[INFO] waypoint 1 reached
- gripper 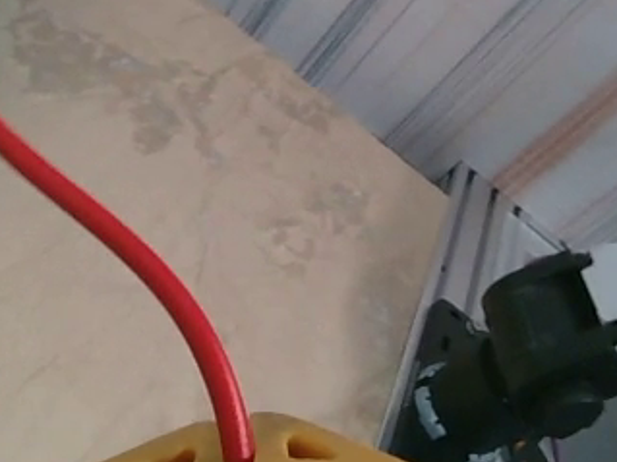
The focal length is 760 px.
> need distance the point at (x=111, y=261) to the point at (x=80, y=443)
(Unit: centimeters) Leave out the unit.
11.6
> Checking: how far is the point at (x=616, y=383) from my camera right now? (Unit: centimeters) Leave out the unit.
43.7
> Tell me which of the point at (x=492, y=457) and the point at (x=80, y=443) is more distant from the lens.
point at (x=492, y=457)
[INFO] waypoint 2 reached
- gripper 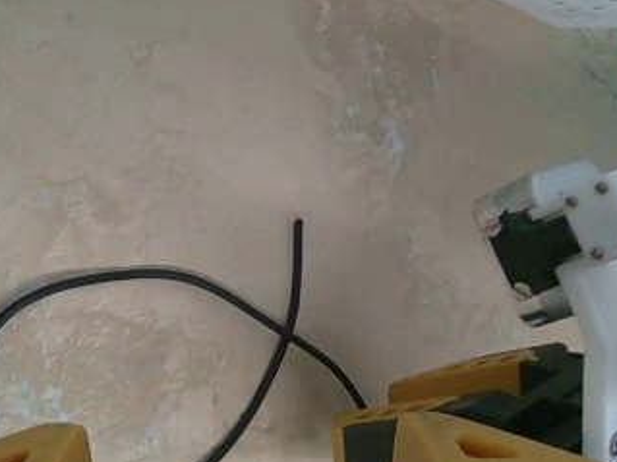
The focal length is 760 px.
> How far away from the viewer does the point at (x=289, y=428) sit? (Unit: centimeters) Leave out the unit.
28.6
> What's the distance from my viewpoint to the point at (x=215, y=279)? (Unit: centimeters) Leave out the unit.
26.9
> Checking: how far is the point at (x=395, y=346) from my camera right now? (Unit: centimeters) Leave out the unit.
32.5
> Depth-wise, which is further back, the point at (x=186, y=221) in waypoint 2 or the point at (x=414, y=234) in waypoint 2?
point at (x=414, y=234) in waypoint 2
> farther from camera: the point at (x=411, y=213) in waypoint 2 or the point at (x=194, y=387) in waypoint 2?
point at (x=411, y=213) in waypoint 2
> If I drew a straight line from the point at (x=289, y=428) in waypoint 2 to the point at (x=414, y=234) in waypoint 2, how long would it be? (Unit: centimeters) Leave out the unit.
10.3
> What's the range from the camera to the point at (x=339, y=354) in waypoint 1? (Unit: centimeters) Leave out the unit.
52.5
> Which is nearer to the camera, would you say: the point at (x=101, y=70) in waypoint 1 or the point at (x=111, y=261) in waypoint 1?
point at (x=111, y=261) in waypoint 1
